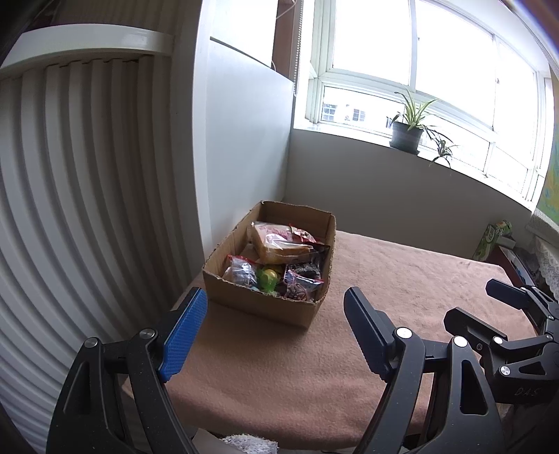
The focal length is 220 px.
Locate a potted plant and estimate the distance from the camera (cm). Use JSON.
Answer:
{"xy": [407, 132], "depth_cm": 69.3}

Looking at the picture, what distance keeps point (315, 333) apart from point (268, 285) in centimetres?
9.9

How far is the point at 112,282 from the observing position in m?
0.307

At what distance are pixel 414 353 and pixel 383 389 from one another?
0.736ft

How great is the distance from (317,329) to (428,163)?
85.6cm

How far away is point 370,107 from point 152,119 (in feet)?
5.092

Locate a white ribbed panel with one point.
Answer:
(70, 210)

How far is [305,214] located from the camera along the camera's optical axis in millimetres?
471

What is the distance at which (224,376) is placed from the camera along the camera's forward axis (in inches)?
8.18

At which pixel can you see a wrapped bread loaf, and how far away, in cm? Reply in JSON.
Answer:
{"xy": [279, 242], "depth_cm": 35.5}

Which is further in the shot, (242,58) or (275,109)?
(275,109)

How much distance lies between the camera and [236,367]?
8.71 inches

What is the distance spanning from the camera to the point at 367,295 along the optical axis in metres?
0.339

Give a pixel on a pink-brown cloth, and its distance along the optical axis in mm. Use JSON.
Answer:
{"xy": [402, 279], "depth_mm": 376}

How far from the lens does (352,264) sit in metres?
0.409

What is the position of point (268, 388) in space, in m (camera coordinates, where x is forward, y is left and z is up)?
(0.200, 0.008, -0.180)

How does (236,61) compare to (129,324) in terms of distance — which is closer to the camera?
(236,61)

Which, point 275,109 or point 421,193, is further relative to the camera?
point 421,193

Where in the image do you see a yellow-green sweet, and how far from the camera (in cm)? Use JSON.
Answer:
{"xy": [266, 277], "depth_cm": 31.8}

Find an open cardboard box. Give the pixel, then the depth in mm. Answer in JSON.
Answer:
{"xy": [259, 303], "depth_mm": 266}

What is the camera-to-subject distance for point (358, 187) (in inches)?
34.27

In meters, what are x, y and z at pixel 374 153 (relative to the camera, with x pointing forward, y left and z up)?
(0.780, -0.406, 0.327)

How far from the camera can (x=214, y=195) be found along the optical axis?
37.5 cm
